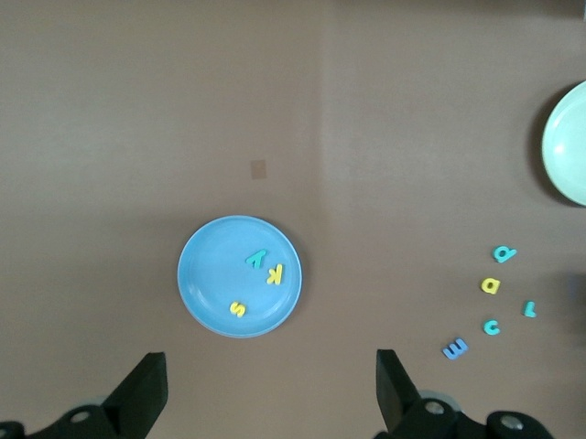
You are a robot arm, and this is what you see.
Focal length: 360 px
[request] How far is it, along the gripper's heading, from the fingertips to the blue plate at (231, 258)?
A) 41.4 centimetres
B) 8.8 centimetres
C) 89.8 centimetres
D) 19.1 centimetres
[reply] A) 41.4 centimetres
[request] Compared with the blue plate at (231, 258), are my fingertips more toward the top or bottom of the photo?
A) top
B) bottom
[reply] B) bottom
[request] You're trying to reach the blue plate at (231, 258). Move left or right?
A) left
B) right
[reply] A) left
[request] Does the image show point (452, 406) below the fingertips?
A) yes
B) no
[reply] A) yes
